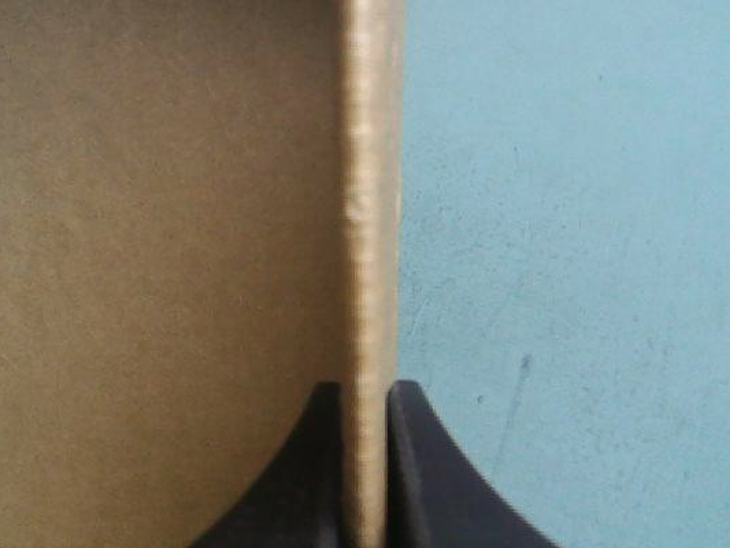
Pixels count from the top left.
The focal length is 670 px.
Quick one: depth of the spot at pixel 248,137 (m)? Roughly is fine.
About 0.15 m.

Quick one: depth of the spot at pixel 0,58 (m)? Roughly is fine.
About 0.15 m.

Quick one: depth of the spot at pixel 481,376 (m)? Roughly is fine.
About 0.42 m.

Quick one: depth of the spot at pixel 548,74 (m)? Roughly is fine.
About 0.48 m.

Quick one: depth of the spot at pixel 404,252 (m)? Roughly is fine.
About 0.43 m.

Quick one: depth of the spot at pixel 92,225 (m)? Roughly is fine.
About 0.16 m.

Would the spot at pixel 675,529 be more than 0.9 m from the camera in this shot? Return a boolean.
False

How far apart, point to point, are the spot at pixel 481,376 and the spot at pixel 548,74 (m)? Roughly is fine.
About 0.22 m.

